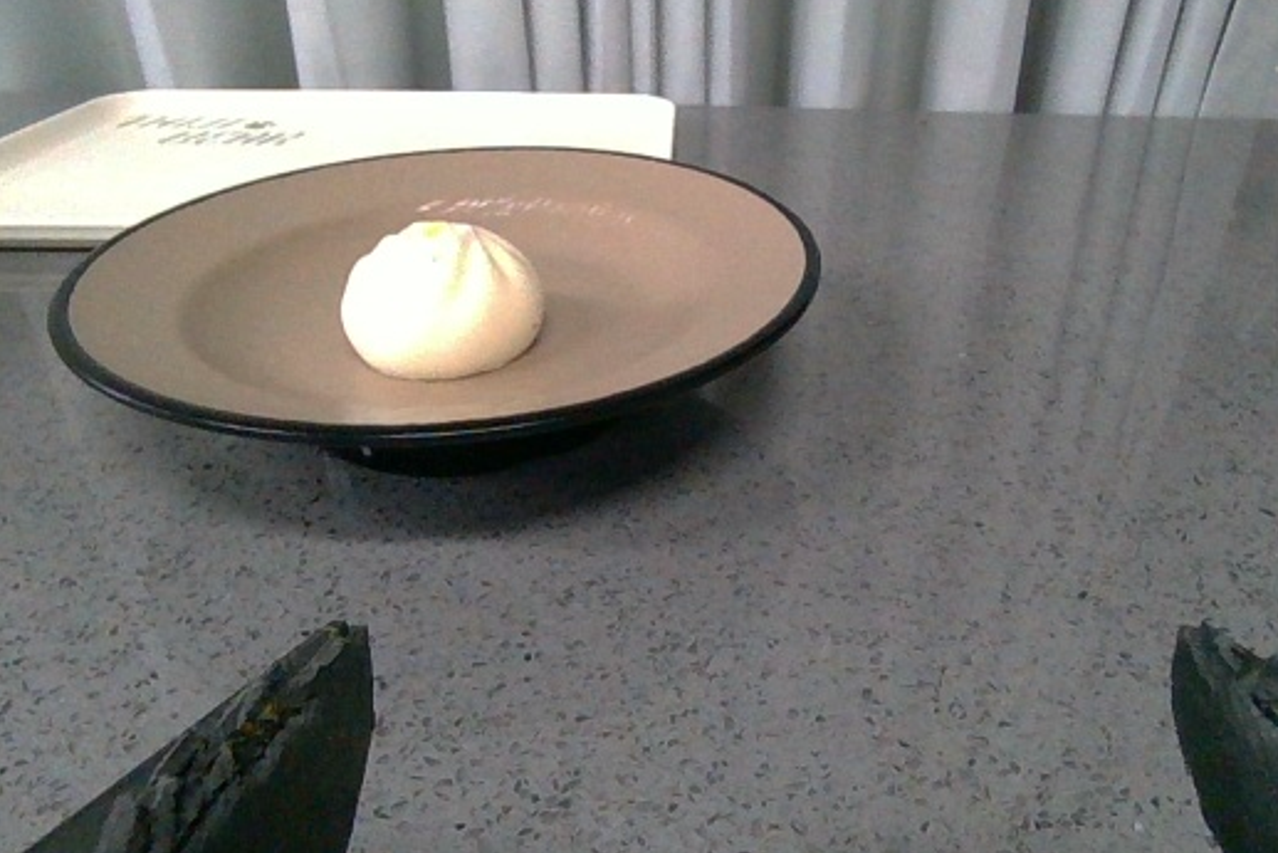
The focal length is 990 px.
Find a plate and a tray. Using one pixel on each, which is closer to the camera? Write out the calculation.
Plate: pixel (201, 320), depth ≈ 30.2 cm
Tray: pixel (72, 179), depth ≈ 52.7 cm
Compare the depths: 30.2 < 52.7
Closer: plate
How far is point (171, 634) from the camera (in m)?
0.226
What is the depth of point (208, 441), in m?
0.299
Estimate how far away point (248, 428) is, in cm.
22.0
